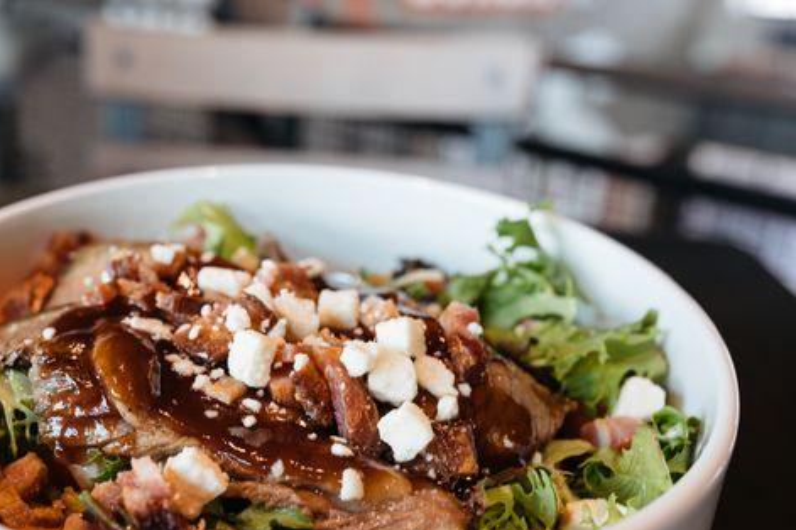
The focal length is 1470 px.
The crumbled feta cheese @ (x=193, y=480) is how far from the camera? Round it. Depth: 32 centimetres.
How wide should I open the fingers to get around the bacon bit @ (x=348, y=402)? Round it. Around 1 centimetre, I'd say.
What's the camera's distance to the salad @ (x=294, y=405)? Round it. Maybe 35 centimetres.
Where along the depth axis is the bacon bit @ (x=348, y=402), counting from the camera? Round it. Estimated at 35 centimetres.
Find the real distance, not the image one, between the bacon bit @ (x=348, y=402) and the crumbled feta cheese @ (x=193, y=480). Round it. Just about 5 centimetres.
